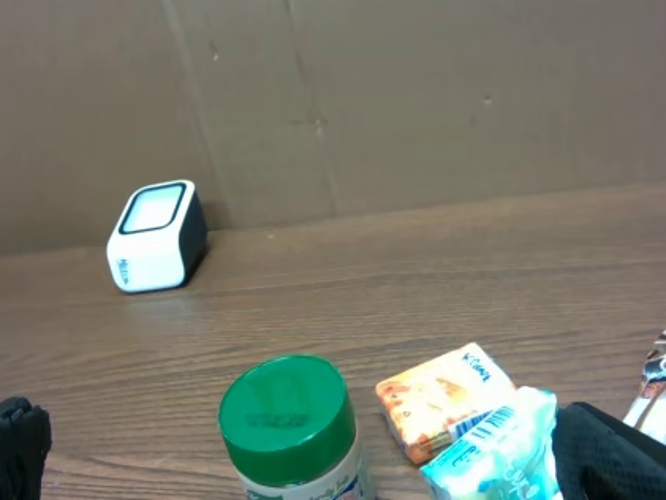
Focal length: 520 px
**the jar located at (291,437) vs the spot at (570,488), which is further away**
The jar located at (291,437).

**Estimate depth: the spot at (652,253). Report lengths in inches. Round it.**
~17 in.

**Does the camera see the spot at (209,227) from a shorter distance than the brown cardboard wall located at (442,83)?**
No.

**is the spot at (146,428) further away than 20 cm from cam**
Yes.

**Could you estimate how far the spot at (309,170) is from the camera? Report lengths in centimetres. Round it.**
~64 cm.

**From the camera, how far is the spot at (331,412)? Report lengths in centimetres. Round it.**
~24 cm.

